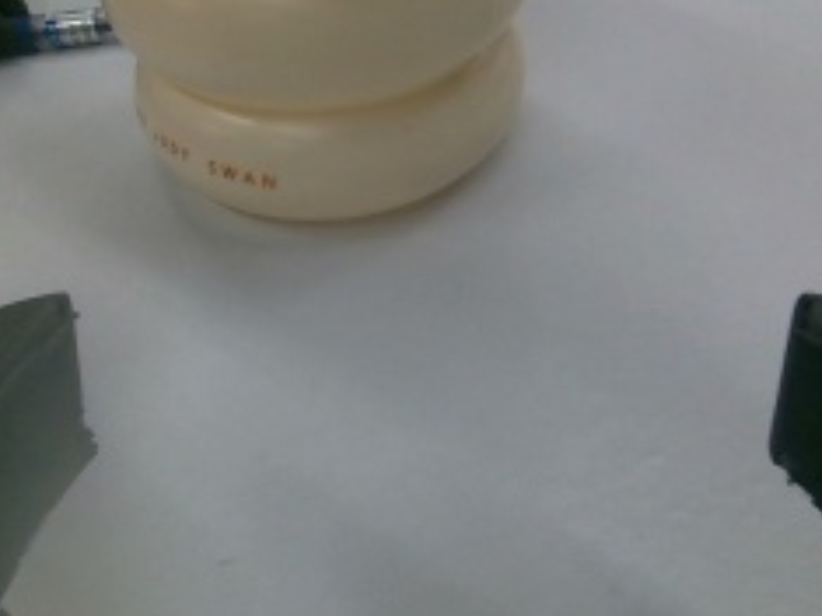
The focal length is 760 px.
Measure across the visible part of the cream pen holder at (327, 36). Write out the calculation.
Physical size ~ 9.2 cm
Edges: (120, 38), (515, 38)
Size in pixels = 515 - 120 = 395 px
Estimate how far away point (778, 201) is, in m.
0.183
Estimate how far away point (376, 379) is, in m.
0.156
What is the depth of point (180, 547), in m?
0.134
